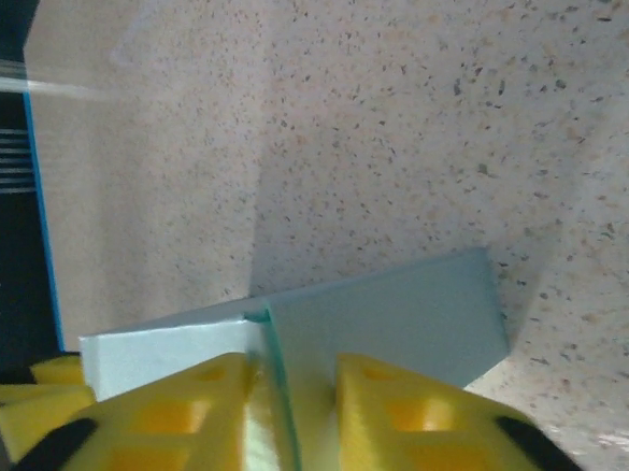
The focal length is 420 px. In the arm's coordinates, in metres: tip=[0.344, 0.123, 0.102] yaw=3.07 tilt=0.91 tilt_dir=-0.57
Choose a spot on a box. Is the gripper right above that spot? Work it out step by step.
Box: at (392, 320)
Where the gripper would land: (292, 373)
Error right in the picture ~ 0.004 m
Error up in the picture ~ 0.005 m
Picture right, in the arm's axes = (cos(yaw), sin(yaw)) = (cos(3.07), sin(3.07)) = (-0.997, 0.072)
Picture up, in the arm's axes = (-sin(yaw), cos(yaw)) = (-0.072, -0.997)
Move = error right * picture right + error up * picture up = 0.004 * (-0.997, 0.072) + 0.005 * (-0.072, -0.997) = (-0.004, -0.005) m
Target = tip + move = (0.344, 0.123) + (-0.004, -0.005) = (0.340, 0.118) m
Distance to move = sqrt((-0.004)**2 + (-0.005)**2) = 0.006 m
Lined up (within 0.02 m)? 0.006 < 0.02, so yes
